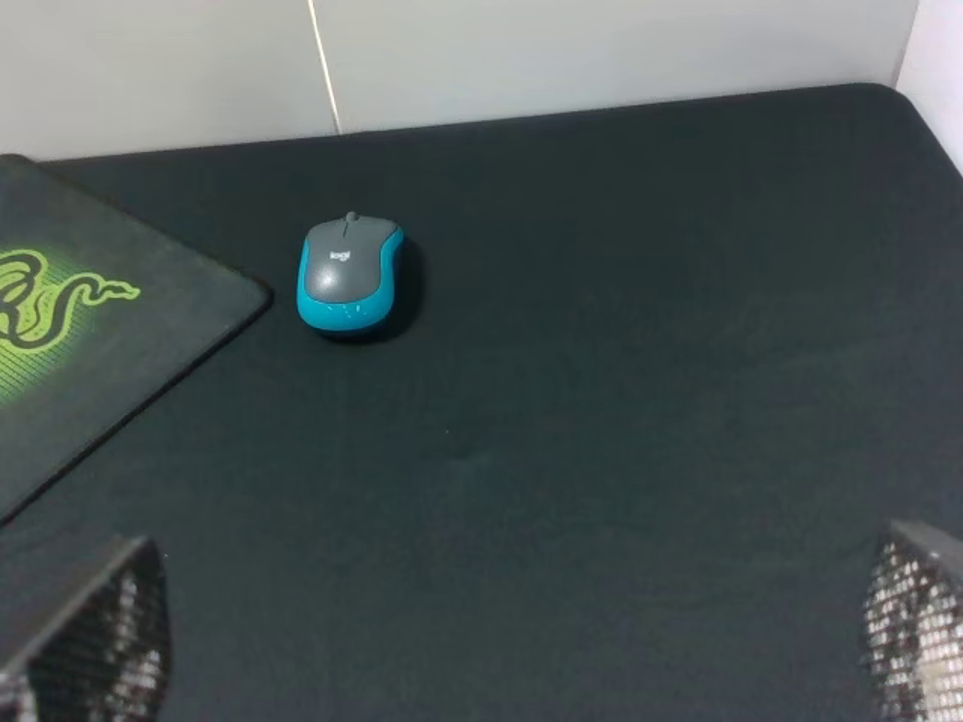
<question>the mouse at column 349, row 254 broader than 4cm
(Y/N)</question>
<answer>Y</answer>
